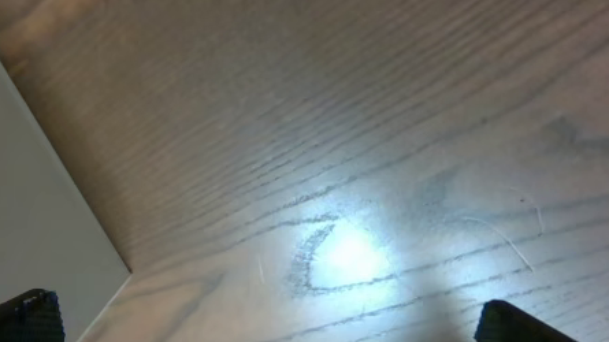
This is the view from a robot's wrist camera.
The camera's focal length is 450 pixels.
1. What's the distance from my viewpoint to the spot at pixel (13, 132)? No need to be exact.
~25 centimeters.
2. What's the distance from my viewpoint to the spot at pixel (126, 73)? No need to be exact.
~25 centimeters.
3. What's the distance from my viewpoint to the spot at pixel (360, 338)? No need to be exact.
~30 centimeters.
4. What's the distance from my viewpoint to the spot at pixel (7, 10)? No need to be exact.
~25 centimeters.
5. What's the distance from my viewpoint to the spot at pixel (114, 227)? No need to be exact.
~29 centimeters.
6. What's the distance from my viewpoint to the spot at pixel (47, 140)? No need to be exact.
~28 centimeters.
